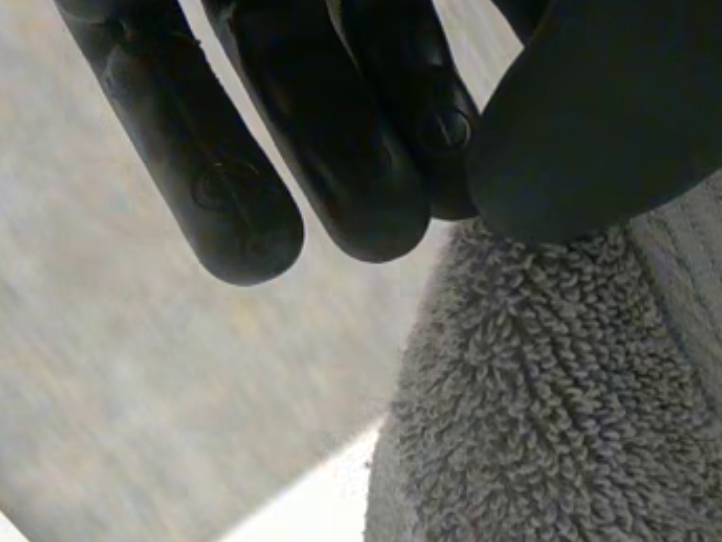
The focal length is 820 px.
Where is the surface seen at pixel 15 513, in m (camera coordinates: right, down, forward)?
(-0.287, 0.204, 0.731)

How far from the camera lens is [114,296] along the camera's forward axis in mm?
715

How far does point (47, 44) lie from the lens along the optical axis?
0.683 metres

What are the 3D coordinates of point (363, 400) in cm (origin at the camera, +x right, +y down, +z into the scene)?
(0.3, 11.8, 75.4)

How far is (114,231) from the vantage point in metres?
0.708

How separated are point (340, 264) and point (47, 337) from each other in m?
0.248

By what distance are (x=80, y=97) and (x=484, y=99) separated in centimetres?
33.7

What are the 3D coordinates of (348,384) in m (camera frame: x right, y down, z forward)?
(-0.010, 0.102, 0.750)

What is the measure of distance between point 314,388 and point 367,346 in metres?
0.059

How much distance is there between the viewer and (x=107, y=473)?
2.411 ft

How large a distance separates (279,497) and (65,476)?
17.9 cm

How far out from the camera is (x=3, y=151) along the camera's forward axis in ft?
2.265

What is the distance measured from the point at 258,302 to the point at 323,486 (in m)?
0.167

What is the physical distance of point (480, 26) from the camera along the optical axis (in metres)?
0.721

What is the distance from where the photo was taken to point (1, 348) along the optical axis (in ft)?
2.332

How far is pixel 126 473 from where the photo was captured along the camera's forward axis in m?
0.737

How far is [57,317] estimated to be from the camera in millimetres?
713
